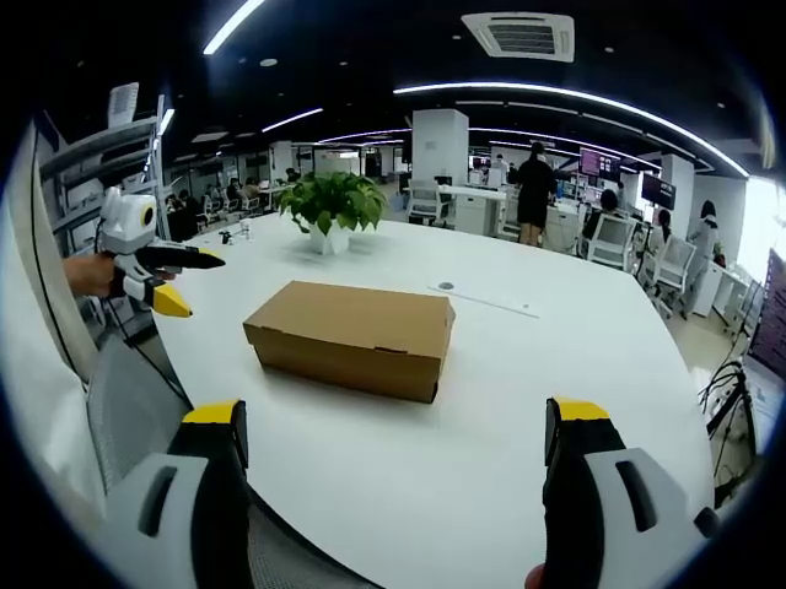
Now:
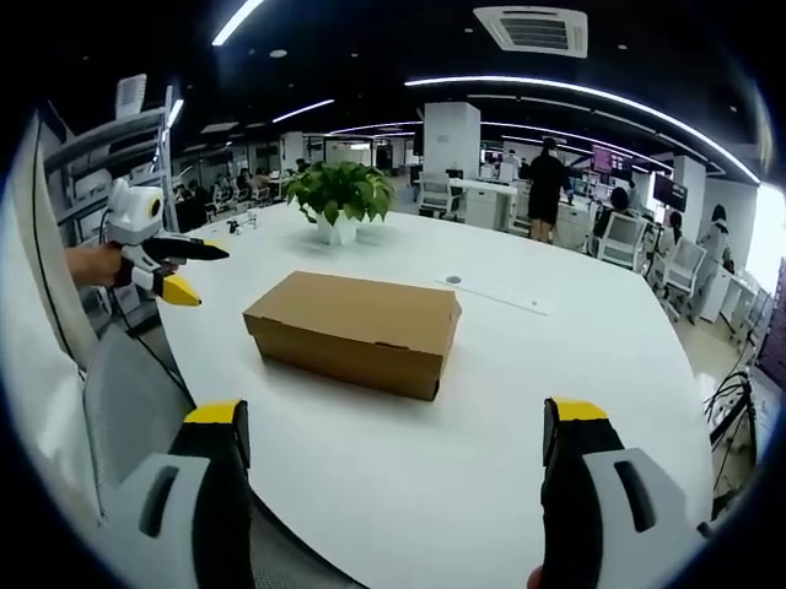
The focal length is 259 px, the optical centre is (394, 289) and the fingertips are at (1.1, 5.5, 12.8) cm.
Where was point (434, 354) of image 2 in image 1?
[433, 357]
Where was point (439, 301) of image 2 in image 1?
[433, 307]
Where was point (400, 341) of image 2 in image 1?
[400, 346]
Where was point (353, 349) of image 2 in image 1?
[352, 355]
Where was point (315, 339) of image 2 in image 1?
[314, 346]
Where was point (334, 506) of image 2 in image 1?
[339, 507]
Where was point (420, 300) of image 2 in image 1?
[415, 306]
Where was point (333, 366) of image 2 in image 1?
[333, 372]
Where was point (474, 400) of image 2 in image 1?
[472, 402]
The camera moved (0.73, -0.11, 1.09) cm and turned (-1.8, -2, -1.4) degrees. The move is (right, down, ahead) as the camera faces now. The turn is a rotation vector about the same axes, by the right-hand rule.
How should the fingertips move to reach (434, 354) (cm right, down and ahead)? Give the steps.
Match in image 1: (433, 357)
Lens distortion: small
Without the rotation = (433, 357) rotated by (1.8, 2, 1.4) degrees = (440, 350)
Parallax in x = 440 - 434 = 6 px, too small to triangulate
Depth ~ 28.0 cm
Right of the camera ~ 4.5 cm
Down from the camera ~ 7.2 cm
Offset = (right, down, depth) - fingertips = (4.5, 7.2, 28.0) - (1.1, 5.5, 12.8) = (3.4, 1.7, 15.2) cm
Would closing now pinch that exact spot? no
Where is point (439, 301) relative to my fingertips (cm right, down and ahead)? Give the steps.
Match in image 1: (433, 307)
Lens distortion: small
Without the rotation = (433, 307) rotated by (1.8, 2, 1.4) degrees = (442, 300)
Parallax in x = 442 - 439 = 3 px, too small to triangulate
Depth ~ 38.0 cm
Right of the camera = (x - centre x) * depth / focal length = (439 - 394) * 38.0 / 259 = 6.6 cm
Down from the camera = (y - centre y) * depth / focal length = (301 - 289) * 38.0 / 259 = 1.8 cm
Offset = (right, down, depth) - fingertips = (6.6, 1.8, 38.0) - (1.1, 5.5, 12.8) = (5.5, -3.7, 25.2) cm
Would closing now pinch that exact spot? no
